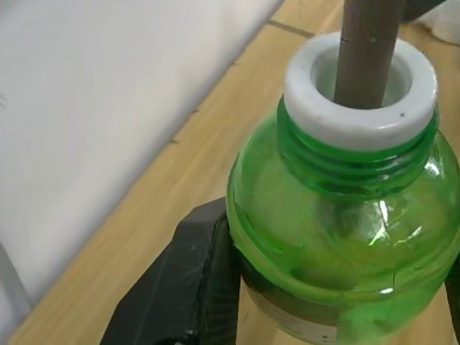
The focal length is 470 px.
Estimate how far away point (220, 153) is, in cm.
29.1
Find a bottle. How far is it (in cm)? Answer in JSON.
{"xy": [346, 200], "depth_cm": 6.5}
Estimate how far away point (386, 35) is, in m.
0.058
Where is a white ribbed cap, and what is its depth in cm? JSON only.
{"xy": [337, 126], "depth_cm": 5.8}
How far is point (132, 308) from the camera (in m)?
0.063
